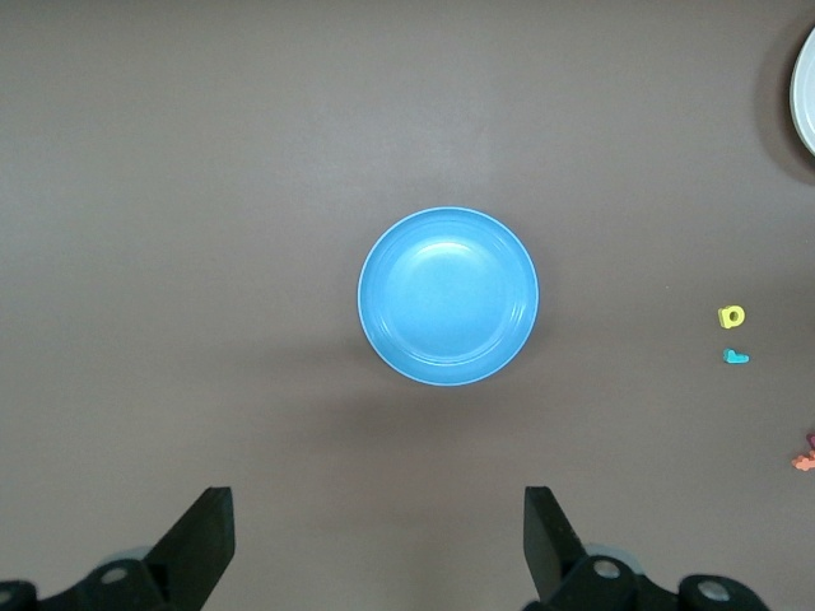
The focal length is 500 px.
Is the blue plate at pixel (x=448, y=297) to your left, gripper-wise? no
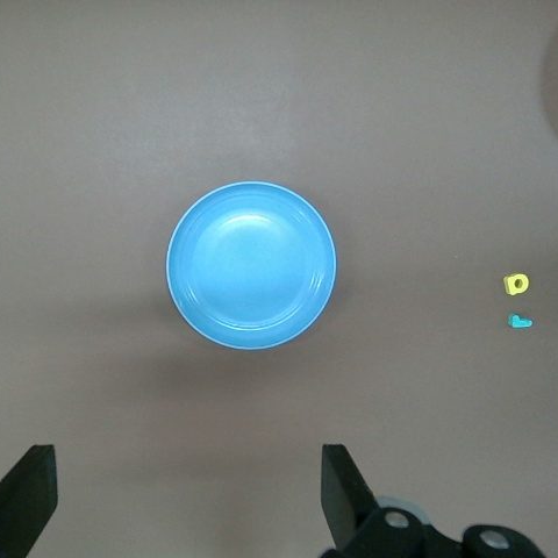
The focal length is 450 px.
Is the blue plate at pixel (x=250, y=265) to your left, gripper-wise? no
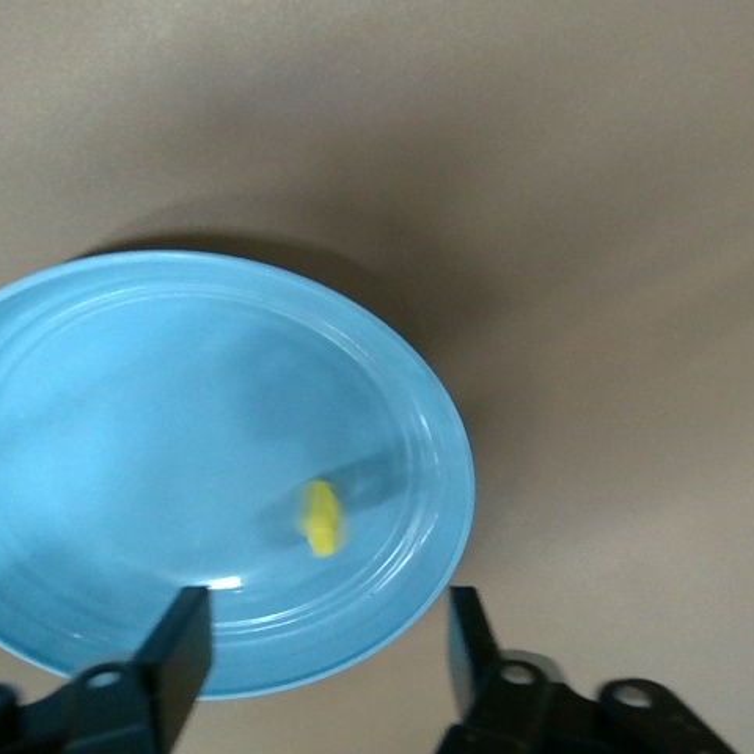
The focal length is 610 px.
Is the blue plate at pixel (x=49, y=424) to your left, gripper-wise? yes
